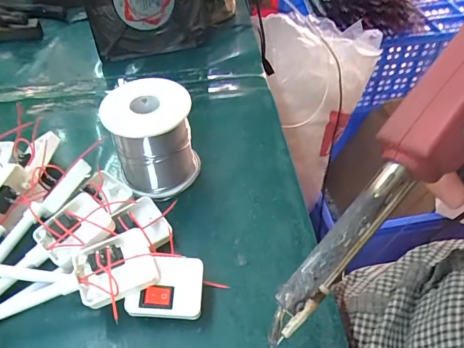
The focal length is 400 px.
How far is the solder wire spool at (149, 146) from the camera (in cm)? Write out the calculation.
Edges: (153, 77), (152, 198)
Real size ≈ 9.5 cm
Apparent size = √((153 − 152)² + (198 − 77)²) = 121 px
Distance from the camera = focal length × real size / apparent size = 400 × 9.5 / 121 = 31.4 cm
